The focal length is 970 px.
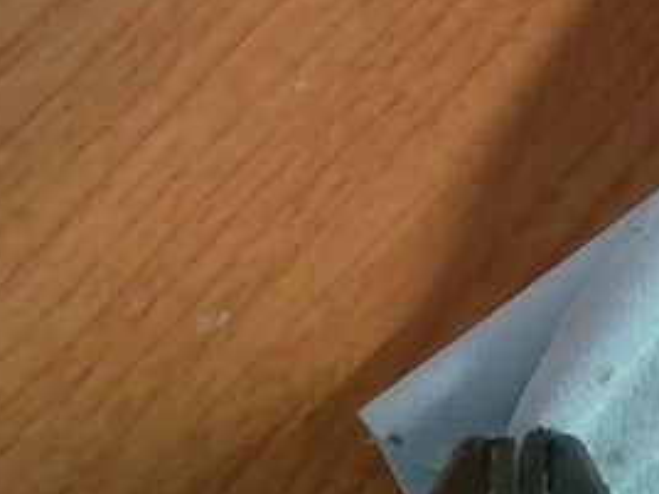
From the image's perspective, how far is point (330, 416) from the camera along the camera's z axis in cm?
11.4

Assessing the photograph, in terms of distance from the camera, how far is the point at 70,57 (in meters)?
0.120

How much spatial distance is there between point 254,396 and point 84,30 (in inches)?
1.90

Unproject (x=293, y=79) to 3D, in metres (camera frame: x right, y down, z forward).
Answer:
(-0.004, -0.021, 0.119)

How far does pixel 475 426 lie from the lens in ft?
0.370

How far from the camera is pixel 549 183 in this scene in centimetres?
11.7

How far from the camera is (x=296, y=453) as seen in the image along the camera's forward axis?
4.48 inches

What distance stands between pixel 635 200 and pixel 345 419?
0.144 ft

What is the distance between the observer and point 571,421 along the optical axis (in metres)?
0.107

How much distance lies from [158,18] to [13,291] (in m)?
0.036

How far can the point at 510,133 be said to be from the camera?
118 mm

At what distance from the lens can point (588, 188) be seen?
117mm

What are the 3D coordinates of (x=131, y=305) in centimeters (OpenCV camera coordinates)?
(-2.2, 0.6, 11.6)

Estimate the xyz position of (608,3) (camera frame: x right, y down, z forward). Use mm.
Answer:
(36, -32, 120)

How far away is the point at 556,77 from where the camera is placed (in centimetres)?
11.9

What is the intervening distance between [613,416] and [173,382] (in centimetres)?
5.0

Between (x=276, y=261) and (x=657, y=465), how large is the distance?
0.050 m

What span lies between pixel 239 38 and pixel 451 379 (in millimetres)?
49
